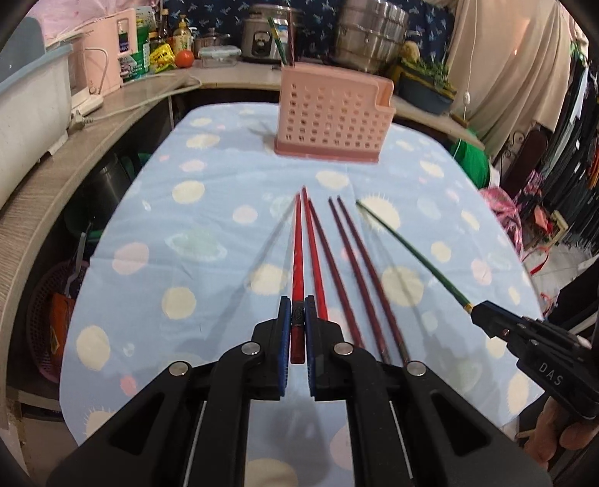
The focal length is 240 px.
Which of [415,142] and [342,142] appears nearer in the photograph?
[342,142]

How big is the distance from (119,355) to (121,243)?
0.131 metres

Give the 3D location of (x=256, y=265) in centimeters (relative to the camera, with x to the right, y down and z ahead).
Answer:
(-4.3, 2.2, 23.5)

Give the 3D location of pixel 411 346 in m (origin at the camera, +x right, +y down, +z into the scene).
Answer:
(0.112, 0.103, 0.201)

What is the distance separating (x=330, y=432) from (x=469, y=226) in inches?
14.76

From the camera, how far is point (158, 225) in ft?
0.802

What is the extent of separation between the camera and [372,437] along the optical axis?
0.038 metres

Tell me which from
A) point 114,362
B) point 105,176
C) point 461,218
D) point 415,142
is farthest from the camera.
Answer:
point 415,142

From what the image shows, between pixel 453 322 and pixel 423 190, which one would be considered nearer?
pixel 453 322

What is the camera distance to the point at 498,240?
1.085 ft

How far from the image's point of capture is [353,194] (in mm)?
325

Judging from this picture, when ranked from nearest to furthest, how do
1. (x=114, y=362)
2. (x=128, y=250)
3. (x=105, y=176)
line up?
(x=114, y=362), (x=128, y=250), (x=105, y=176)

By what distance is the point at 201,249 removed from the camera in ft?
0.775

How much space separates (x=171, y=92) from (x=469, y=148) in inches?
43.83

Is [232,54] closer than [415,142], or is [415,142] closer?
[415,142]

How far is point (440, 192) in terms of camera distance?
37.4 centimetres

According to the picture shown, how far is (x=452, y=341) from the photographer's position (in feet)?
0.681

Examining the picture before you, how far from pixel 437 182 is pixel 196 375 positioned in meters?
0.482

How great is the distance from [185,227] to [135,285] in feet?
0.291

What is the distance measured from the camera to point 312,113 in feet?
1.017

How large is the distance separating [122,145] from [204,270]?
0.499m

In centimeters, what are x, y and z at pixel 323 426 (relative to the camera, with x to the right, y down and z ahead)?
(2.0, 15.0, 15.0)

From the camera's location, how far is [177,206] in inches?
10.47
